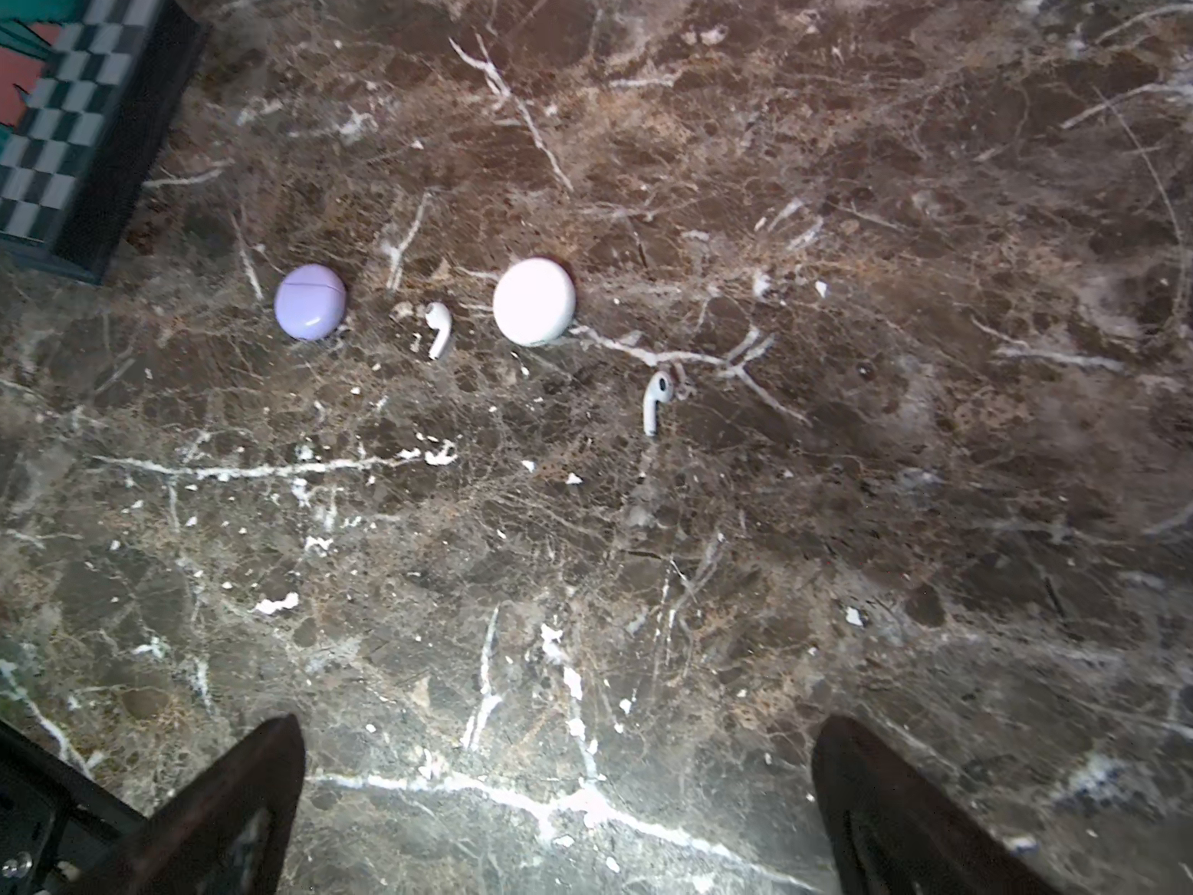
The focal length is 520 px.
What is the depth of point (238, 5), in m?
0.470
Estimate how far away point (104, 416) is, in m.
0.404
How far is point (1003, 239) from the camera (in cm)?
25.7
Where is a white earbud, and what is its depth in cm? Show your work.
Location: (660, 388)
Edges: (644, 429), (667, 374)
Size in the image = sqrt((667 - 644)^2 + (429 - 374)^2) = 60 px
Actual size ≈ 3.0 cm
Distance from the camera = focal length * actual size / size in the image = 520 * 3.0 / 60 = 26.0 cm
